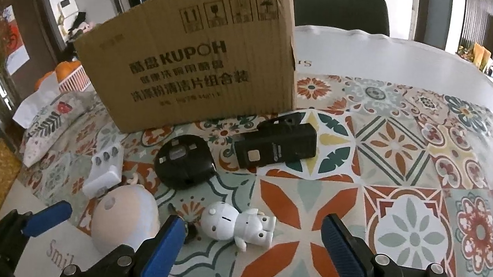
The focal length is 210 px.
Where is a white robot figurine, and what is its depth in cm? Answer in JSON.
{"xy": [221, 221], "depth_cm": 13.1}
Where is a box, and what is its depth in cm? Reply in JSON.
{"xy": [206, 50], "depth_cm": 17.0}
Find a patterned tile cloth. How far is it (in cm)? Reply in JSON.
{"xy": [421, 173], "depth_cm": 15.6}
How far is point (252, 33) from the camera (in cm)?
15.8
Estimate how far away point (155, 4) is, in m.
0.129
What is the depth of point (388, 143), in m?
0.186
